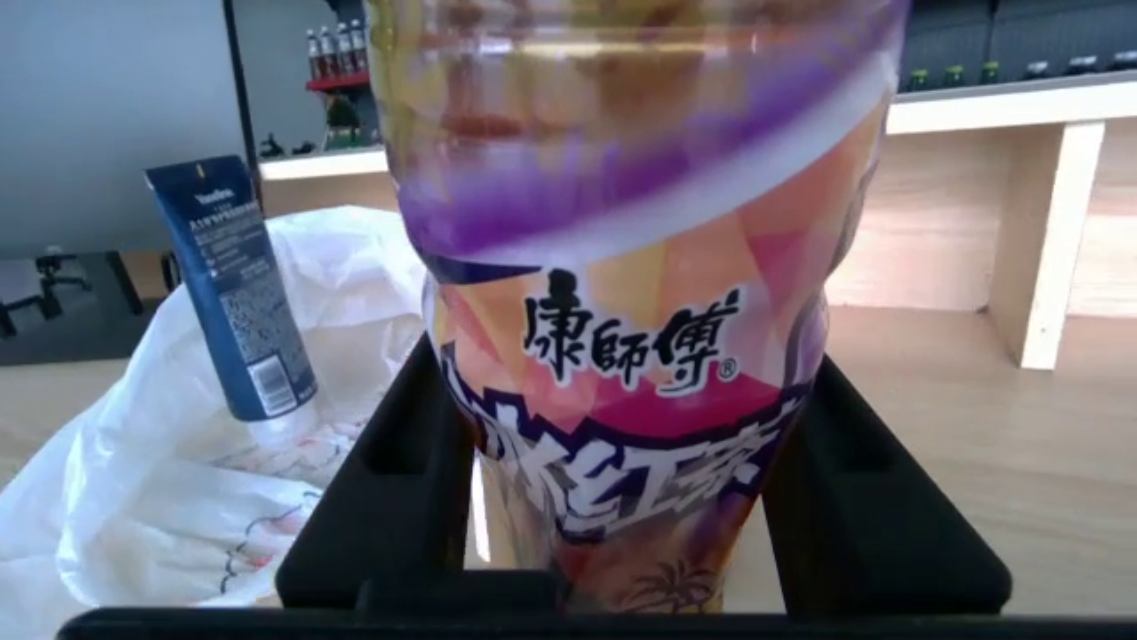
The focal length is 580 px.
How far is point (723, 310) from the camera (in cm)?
6.9
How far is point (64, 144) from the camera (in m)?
0.655
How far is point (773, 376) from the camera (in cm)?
7.7
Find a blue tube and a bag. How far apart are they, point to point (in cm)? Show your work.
Blue tube: pixel (203, 189), depth ≈ 35.6 cm
Bag: pixel (155, 509), depth ≈ 32.7 cm
Difference across the image ≈ 18.9 cm
Depth difference = 35.6 - 32.7 = 2.9 cm
Distance = sqrt(difference across the image^2 + depth difference^2) = sqrt(18.9^2 + 2.9^2) = 19.1 cm
